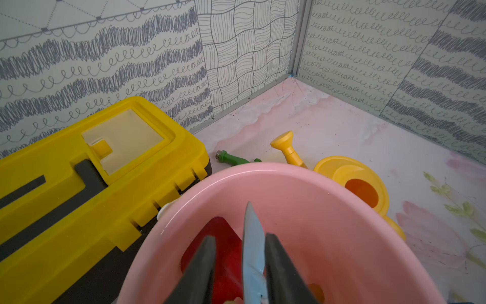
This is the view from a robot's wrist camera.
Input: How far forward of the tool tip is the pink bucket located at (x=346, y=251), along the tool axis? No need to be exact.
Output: 5 cm.
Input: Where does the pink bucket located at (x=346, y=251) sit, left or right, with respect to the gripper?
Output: Right.
